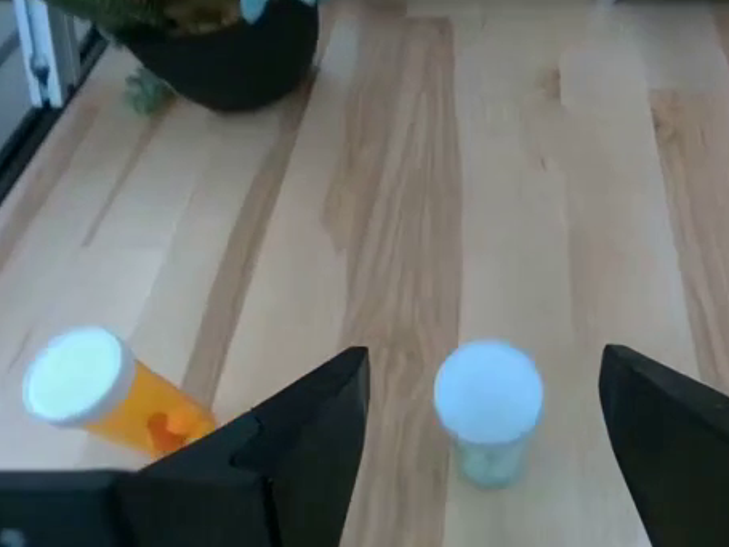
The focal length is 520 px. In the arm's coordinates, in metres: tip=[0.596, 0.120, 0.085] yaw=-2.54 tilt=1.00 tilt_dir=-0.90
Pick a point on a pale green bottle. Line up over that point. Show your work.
Pale green bottle: at (487, 409)
Where the gripper would land: (492, 400)
Offset right in the picture ~ -0.001 m
Offset up in the picture ~ -0.002 m
Picture right, in the arm's axes = (cos(yaw), sin(yaw)) = (cos(-2.54), sin(-2.54)) = (-0.824, -0.566)
Picture up, in the arm's axes = (-sin(yaw), cos(yaw)) = (0.566, -0.824)
Move = offset right * picture right + offset up * picture up = -0.001 * (-0.824, -0.566) + (-0.002) * (0.566, -0.824) = (0.000, 0.002) m
New position = tip + move = (0.596, 0.120) + (0.000, 0.002) = (0.596, 0.122) m
Length of the move = sqrt(0.000**2 + 0.002**2) = 0.002 m
Lined up to begin with (within 0.02 m)? 0.002 < 0.02, so yes
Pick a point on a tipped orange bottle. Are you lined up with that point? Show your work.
Tipped orange bottle: at (103, 395)
Where the gripper would land: (492, 400)
Offset right in the picture ~ -0.099 m
Offset up in the picture ~ 0.005 m
Picture right, in the arm's axes = (cos(yaw), sin(yaw)) = (cos(-2.54), sin(-2.54)) = (-0.824, -0.566)
Picture up, in the arm's axes = (-sin(yaw), cos(yaw)) = (0.566, -0.824)
Move = offset right * picture right + offset up * picture up = -0.099 * (-0.824, -0.566) + 0.005 * (0.566, -0.824) = (0.084, 0.052) m
New position = tip + move = (0.596, 0.120) + (0.084, 0.052) = (0.680, 0.172) m
Length of the move = sqrt(0.084**2 + 0.052**2) = 0.099 m
Lined up (within 0.02 m)? 0.099 >= 0.02, so no
